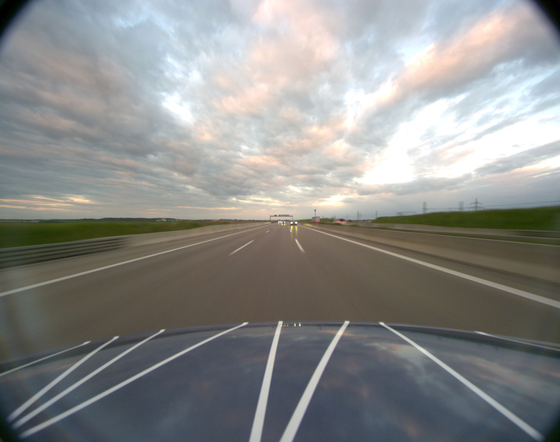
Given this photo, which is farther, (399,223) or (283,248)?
(399,223)

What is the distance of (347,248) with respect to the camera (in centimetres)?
1082

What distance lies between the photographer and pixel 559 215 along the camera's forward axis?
2105cm

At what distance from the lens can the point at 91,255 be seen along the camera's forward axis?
10.1 metres

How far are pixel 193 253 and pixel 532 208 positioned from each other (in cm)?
3907

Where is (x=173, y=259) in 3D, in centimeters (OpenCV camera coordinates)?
(-511, 170, 933)

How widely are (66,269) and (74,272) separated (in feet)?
2.77

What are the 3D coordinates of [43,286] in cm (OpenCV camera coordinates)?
(-669, 178, 553)

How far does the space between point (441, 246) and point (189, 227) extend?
2570 cm

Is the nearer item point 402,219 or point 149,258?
point 149,258

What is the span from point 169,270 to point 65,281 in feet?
9.18

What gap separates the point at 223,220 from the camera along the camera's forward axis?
144 feet

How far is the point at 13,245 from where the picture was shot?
357 inches

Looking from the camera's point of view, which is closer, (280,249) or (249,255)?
(249,255)

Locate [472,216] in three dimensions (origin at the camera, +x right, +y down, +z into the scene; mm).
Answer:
(30341, -1069, 31184)

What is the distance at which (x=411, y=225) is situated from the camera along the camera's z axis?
37.5 m

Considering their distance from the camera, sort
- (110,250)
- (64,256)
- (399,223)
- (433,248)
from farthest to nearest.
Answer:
(399,223) → (110,250) → (64,256) → (433,248)

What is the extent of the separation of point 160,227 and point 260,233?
11.3m

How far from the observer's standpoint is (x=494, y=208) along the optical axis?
3062 centimetres

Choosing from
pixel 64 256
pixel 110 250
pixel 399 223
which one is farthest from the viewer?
pixel 399 223

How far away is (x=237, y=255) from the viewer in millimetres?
9698

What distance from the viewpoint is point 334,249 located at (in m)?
10.9

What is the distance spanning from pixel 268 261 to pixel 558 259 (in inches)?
296
